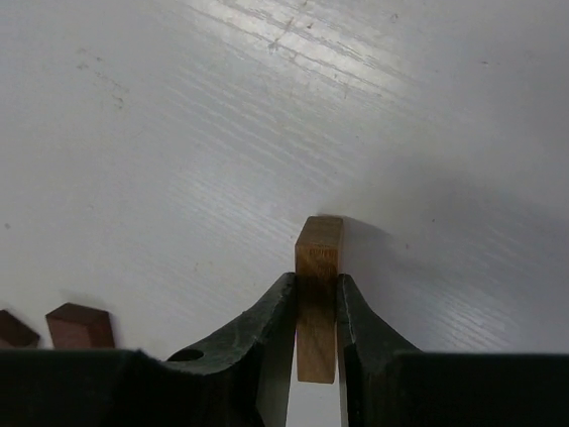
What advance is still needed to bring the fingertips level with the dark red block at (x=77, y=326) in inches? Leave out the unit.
0.6
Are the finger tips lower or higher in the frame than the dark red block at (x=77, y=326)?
higher
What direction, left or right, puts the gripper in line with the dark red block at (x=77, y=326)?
left
